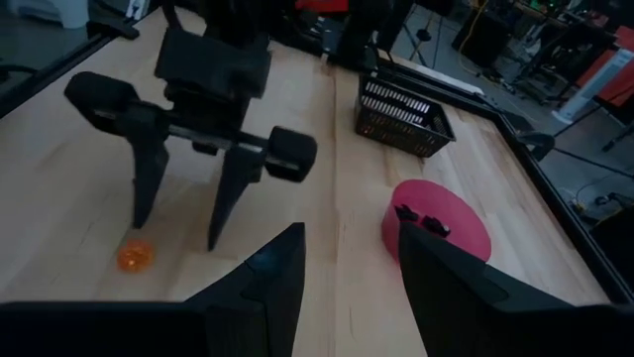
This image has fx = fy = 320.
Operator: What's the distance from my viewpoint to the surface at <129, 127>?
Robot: 24.1 cm or so.
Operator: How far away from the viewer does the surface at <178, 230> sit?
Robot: 28.4 cm.
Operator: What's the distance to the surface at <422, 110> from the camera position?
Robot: About 56.0 cm from the camera.
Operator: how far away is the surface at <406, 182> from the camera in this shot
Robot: It's 37.5 cm away.
